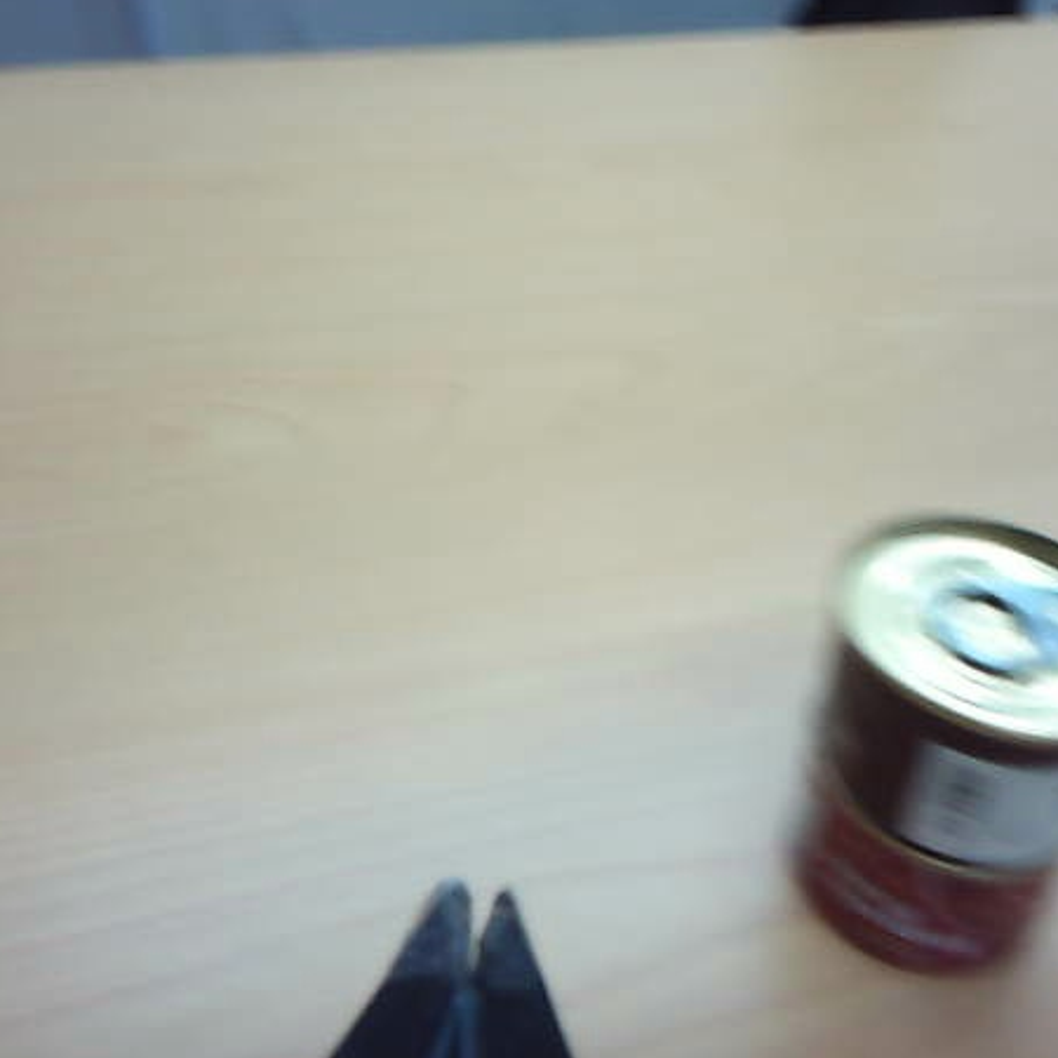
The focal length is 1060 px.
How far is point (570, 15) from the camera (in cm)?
189.7
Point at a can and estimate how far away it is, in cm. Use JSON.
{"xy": [998, 664], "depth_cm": 18.3}
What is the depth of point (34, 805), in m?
0.239
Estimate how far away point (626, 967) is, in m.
0.214
